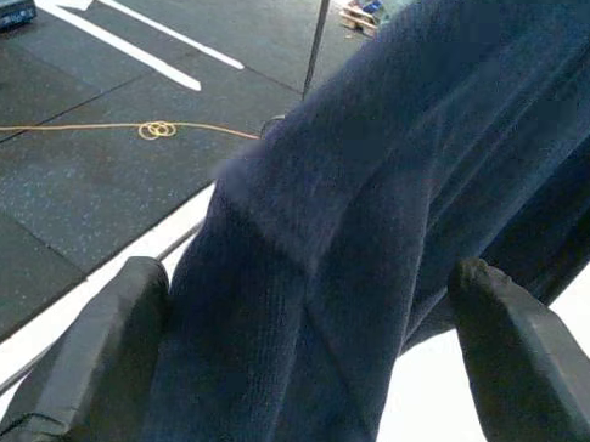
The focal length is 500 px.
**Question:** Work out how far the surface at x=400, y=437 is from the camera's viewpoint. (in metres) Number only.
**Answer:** 0.830

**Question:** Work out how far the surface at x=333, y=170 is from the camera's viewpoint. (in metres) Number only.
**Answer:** 0.082

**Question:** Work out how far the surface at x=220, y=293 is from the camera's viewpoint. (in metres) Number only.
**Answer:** 0.090

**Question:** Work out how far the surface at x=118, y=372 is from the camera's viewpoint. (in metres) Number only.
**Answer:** 0.072

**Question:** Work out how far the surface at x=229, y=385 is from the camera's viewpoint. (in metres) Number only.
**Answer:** 0.097

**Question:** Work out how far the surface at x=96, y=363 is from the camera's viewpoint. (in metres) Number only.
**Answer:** 0.068

